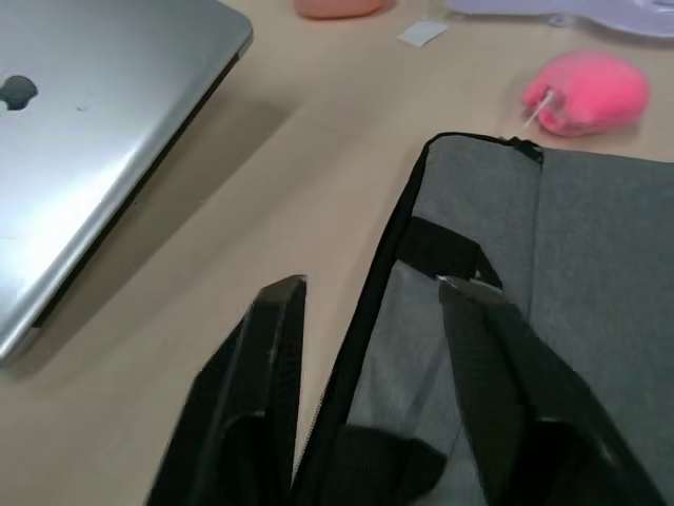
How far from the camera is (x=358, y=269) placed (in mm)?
263

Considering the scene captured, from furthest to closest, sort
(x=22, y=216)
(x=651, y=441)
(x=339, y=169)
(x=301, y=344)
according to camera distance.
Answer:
(x=339, y=169), (x=22, y=216), (x=651, y=441), (x=301, y=344)

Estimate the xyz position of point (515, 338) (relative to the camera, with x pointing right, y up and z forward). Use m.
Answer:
(0.030, -0.015, 0.070)

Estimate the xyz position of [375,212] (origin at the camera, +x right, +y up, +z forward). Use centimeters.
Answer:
(2.8, 2.9, 29.5)

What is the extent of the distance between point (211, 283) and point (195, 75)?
0.487 feet

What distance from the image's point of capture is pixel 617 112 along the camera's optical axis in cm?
31.9

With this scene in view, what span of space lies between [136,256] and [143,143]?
0.249ft

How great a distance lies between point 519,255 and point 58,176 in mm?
283

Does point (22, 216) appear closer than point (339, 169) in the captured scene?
Yes

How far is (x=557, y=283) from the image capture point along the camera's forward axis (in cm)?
23.0

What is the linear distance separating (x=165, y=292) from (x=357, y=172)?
0.17 metres

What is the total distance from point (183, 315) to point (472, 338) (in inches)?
8.24

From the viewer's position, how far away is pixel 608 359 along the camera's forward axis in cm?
20.1

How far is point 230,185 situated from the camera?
0.33 meters

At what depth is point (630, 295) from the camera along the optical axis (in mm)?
220

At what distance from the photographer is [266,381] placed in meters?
0.06

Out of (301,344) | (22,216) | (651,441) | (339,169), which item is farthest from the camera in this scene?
(339,169)

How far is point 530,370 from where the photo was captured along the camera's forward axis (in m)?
0.06

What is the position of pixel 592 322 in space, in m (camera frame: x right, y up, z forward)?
(0.133, -0.036, 0.213)

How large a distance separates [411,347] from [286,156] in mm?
201

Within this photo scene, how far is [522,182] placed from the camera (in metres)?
0.27

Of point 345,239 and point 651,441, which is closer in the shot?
point 651,441

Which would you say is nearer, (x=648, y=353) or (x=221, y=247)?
(x=648, y=353)
